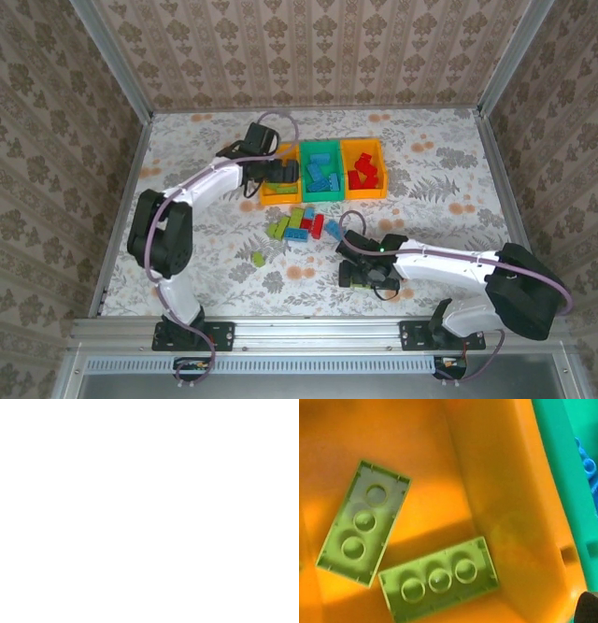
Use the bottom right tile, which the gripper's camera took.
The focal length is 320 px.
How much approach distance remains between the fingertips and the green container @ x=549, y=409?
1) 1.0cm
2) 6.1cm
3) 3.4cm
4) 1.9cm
2

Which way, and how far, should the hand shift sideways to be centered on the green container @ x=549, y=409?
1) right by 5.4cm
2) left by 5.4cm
1

